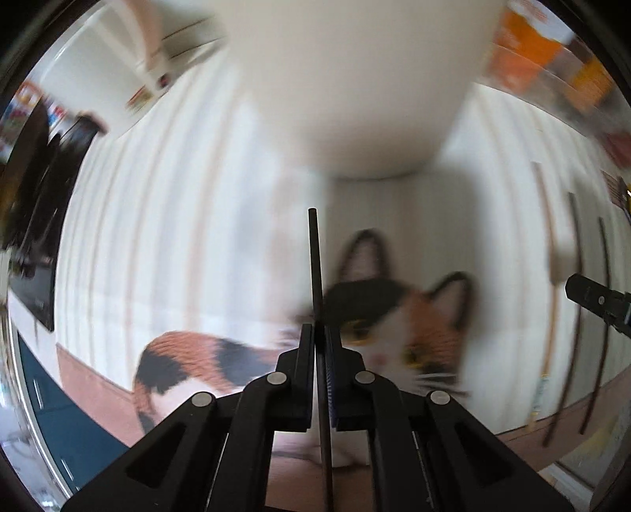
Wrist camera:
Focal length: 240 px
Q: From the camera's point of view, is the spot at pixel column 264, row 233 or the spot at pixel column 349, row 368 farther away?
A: The spot at pixel column 264, row 233 is the farther one.
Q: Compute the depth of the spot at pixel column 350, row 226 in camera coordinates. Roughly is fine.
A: Approximately 14 centimeters.
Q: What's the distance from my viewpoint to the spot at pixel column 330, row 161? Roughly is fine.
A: It's roughly 14 centimeters from the lens.
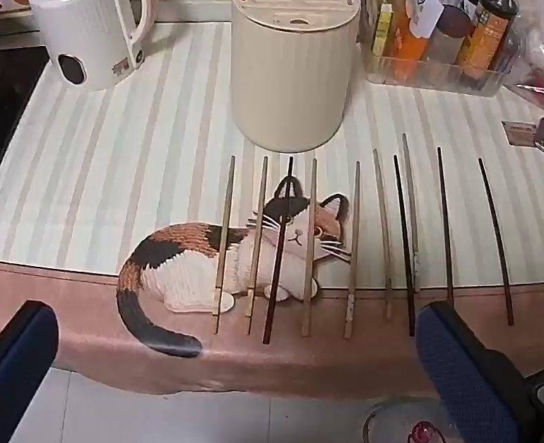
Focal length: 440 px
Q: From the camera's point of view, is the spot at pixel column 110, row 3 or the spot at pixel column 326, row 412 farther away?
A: The spot at pixel column 326, row 412 is the farther one.
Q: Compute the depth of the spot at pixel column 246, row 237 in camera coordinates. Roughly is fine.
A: Approximately 40 centimeters.
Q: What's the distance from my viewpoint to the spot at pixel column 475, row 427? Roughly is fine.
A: It's roughly 8 centimeters from the lens.
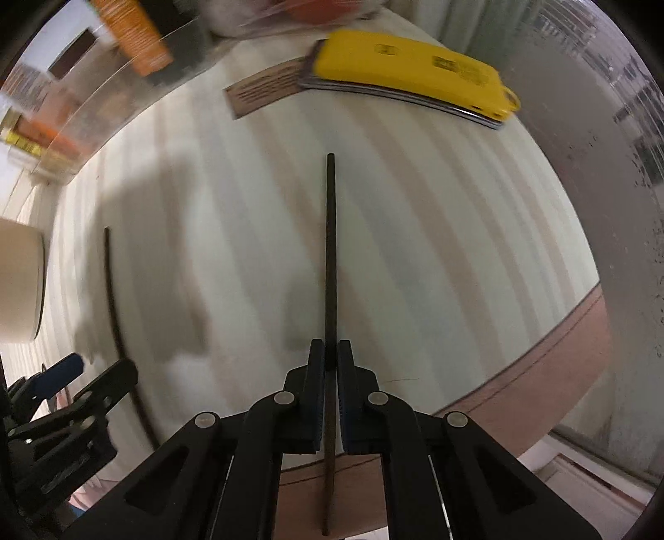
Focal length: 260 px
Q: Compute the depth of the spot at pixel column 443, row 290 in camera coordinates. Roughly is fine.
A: Approximately 14 centimeters.
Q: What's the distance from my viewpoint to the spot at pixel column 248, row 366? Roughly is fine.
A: It's roughly 14 centimeters from the lens.
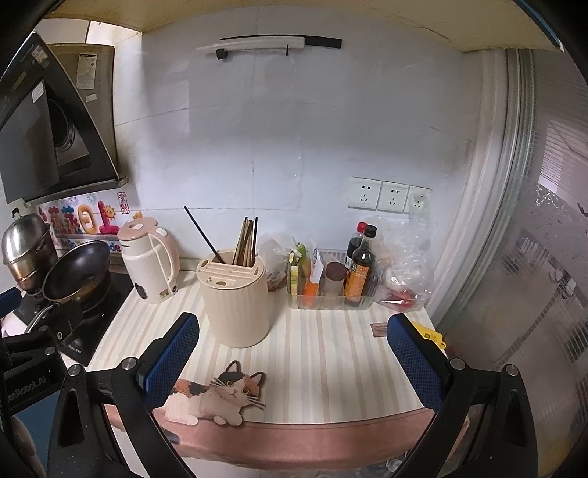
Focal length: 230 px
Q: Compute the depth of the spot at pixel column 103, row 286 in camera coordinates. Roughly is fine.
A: Approximately 54 centimeters.
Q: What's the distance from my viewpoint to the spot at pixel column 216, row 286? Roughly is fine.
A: It's roughly 41 centimeters from the lens.
